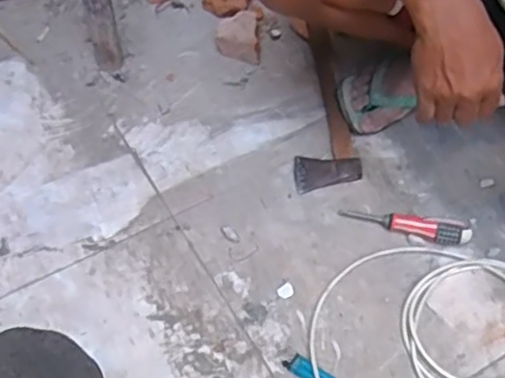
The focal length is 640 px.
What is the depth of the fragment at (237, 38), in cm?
103.7
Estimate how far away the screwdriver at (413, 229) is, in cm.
88.9
